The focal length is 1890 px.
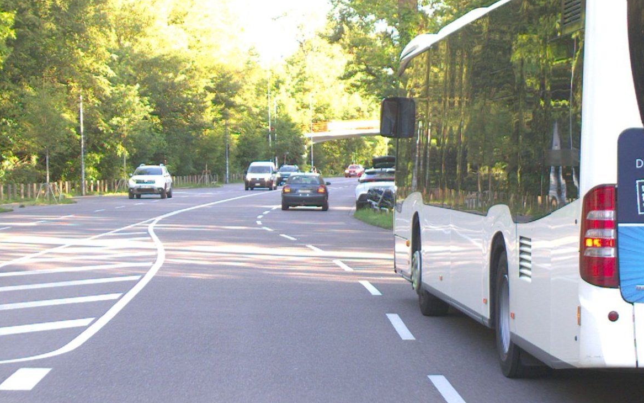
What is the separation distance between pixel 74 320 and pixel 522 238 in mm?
7486

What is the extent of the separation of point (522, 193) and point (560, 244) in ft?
5.72

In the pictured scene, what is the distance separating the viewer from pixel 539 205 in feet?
43.7

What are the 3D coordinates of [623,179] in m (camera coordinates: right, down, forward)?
(1.63, -0.12, 10.25)

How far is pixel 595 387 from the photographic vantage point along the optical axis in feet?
35.8

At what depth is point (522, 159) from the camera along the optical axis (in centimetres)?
1400

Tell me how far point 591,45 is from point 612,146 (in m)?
0.91

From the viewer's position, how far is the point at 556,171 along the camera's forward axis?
12.7 m

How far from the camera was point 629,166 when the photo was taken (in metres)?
10.2

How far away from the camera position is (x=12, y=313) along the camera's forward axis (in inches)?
825

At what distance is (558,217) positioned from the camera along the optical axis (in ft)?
40.7

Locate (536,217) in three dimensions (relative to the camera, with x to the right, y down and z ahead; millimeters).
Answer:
(1502, 116, 13339)

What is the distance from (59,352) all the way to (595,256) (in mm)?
6883

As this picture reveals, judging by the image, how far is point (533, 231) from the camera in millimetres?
13243

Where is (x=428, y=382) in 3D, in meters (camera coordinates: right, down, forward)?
(0.82, 1.39, 14.61)

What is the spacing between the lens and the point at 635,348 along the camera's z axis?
1014 centimetres
